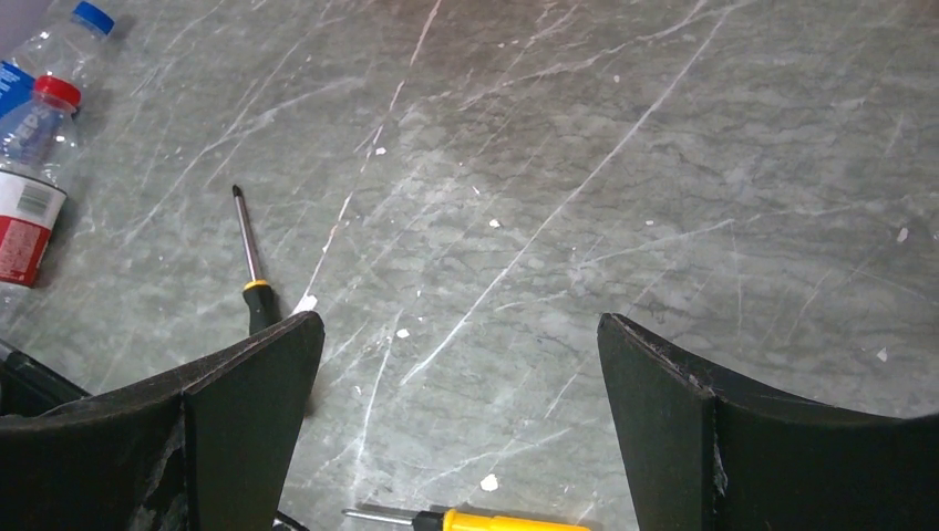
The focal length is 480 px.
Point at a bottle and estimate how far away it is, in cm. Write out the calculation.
Pixel: (37, 127)
Endpoints: (32, 285), (41, 77)
Span in the image = √((41 − 32)² + (285 − 77)²) = 208 px
Real span ≈ 19.2 cm
Distance = focal length × real span / span in the image = 480 × 19.2 / 208 = 44.3 cm
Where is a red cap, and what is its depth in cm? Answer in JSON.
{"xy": [50, 85], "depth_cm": 43.8}
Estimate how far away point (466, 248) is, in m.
0.323
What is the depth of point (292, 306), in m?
0.347
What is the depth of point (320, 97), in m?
0.398
